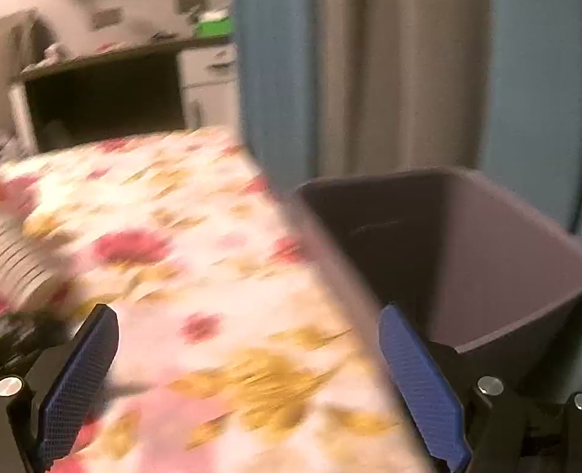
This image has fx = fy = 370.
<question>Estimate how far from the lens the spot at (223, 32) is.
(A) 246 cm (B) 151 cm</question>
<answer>(B)</answer>
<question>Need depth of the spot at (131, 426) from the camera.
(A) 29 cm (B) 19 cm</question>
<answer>(B)</answer>
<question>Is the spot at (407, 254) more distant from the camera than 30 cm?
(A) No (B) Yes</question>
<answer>(B)</answer>
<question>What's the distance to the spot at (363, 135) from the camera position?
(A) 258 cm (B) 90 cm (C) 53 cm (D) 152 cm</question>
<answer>(C)</answer>
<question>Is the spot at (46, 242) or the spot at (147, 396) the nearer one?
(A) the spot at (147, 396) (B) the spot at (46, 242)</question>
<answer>(A)</answer>
